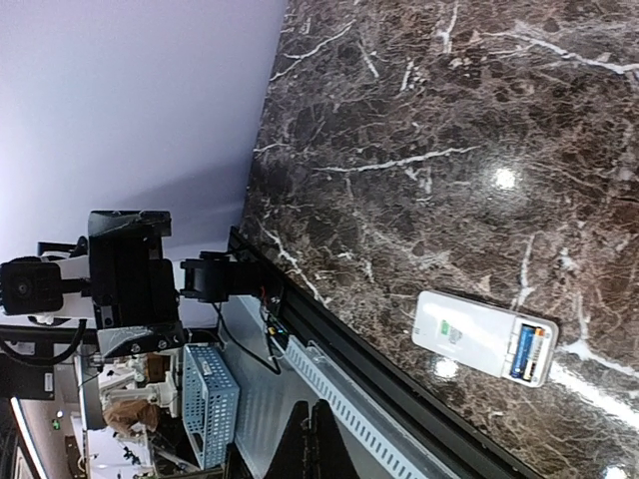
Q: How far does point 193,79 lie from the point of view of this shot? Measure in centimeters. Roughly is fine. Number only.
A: 66
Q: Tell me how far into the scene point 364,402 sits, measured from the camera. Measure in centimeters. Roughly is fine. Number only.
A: 38
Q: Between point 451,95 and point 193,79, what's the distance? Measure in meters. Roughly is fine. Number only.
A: 0.57
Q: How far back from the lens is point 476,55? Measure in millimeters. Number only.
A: 279
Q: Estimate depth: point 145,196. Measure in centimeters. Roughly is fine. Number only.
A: 68
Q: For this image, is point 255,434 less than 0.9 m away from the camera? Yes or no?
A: Yes
